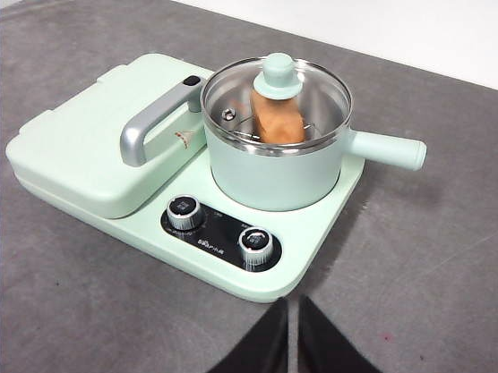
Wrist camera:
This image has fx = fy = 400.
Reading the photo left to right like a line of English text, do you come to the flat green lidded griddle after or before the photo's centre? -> before
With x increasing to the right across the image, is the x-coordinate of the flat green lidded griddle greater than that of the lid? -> no
